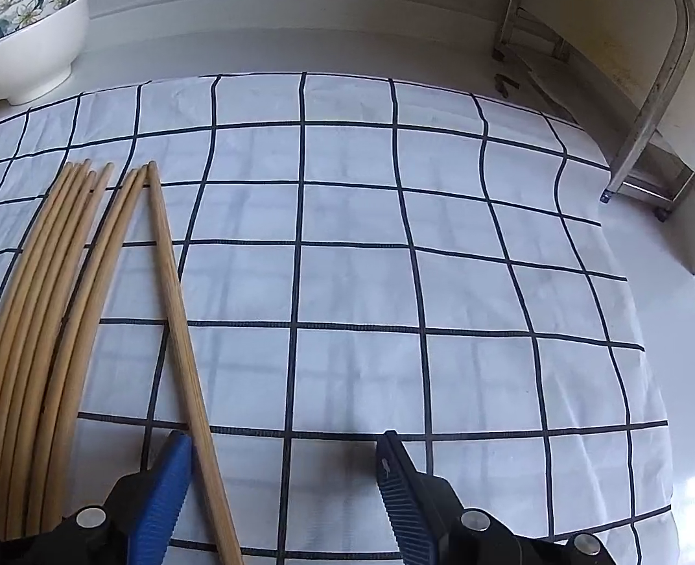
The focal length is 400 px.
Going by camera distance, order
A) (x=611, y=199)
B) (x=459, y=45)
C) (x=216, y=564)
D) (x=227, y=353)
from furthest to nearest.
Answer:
(x=459, y=45)
(x=611, y=199)
(x=227, y=353)
(x=216, y=564)

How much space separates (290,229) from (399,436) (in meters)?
0.10

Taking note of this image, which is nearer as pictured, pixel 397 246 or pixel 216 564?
pixel 216 564

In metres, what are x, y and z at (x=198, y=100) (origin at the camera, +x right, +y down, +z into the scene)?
(-0.076, -0.103, 0.193)

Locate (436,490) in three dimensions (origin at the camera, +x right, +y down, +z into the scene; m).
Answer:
(0.023, 0.048, 0.084)

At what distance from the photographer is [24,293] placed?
0.429 feet

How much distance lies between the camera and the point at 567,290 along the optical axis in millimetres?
169

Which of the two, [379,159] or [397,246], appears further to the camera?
[379,159]

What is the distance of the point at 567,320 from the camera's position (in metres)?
0.16

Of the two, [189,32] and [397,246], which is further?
[189,32]

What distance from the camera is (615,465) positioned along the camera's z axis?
12.3 centimetres

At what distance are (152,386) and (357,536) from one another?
86 mm

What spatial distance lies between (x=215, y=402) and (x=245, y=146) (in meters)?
0.13

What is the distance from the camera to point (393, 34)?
338 mm

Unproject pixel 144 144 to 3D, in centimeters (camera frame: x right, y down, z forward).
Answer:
(-10.8, -8.2, 19.3)

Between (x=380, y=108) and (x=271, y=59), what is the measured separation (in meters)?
0.15

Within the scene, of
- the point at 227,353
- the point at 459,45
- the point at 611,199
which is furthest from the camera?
the point at 459,45

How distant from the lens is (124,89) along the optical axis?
0.19m

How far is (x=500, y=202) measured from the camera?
19.8 cm

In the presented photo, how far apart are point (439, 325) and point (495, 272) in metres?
0.04

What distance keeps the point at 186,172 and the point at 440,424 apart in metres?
0.16

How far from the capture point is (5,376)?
10.9 cm

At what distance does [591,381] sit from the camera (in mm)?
143
